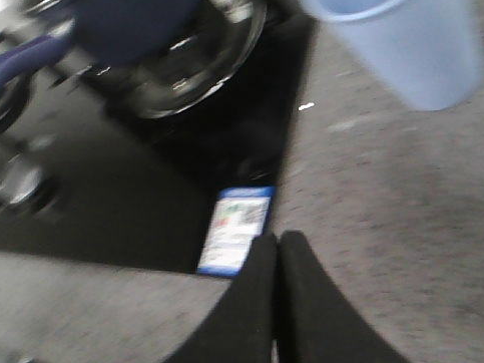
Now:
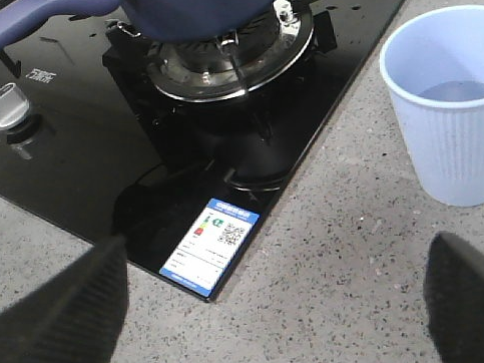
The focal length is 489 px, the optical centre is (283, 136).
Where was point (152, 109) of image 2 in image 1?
[146, 134]
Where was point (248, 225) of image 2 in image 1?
[265, 198]
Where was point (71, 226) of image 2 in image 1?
[110, 264]
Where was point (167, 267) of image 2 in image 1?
[207, 262]
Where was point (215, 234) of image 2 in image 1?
[239, 218]
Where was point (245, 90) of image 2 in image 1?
[220, 83]
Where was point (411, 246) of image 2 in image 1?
[417, 161]
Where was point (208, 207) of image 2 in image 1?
[222, 197]
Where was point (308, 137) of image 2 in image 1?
[291, 102]
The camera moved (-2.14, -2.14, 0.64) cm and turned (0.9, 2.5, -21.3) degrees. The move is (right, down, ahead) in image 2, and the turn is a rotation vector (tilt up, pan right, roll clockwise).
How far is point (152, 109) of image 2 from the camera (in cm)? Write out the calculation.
Match in image 1: (146, 134)
Lens distortion: small
Without the rotation = (146, 134) rotated by (-0.9, -2.5, 21.3) degrees = (132, 87)
Parallax in y = 87 - 109 = -22 px
Pixels from centre = 87 - 136 = -49 px
Depth = (focal length · move down - pixels from centre · move ahead) / parallax = (489 · (-2.14) - (-49) · 0.64) / (-22) = (-1046.46 - (-31.36)) / (-22) = -1015.1 / (-22) = 46.1 cm
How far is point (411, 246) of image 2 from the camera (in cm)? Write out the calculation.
Match in image 1: (417, 161)
Lens distortion: small
Without the rotation = (417, 161) rotated by (-0.9, -2.5, 21.3) degrees = (376, 211)
Parallax in x = 376 - 411 = -35 px
Pixels from centre = 376 - 283 = 93 px
Depth = (focal length · move right - pixels from centre · move ahead) / parallax = (489 · (-2.14) - 93 · 0.64) / (-35) = (-1046.46 - 59.52) / (-35) = -1105.98 / (-35) = 31.6 cm
